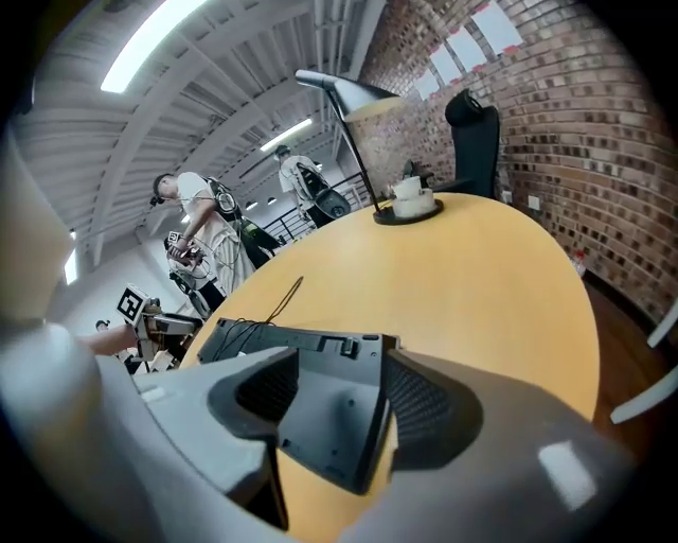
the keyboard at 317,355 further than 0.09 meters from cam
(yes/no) yes
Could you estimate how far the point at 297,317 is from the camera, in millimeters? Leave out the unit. 269
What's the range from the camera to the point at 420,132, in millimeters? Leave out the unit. 1435
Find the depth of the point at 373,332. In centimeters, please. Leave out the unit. 17.3
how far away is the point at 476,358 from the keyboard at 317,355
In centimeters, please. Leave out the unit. 14.4
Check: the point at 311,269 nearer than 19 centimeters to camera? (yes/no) no
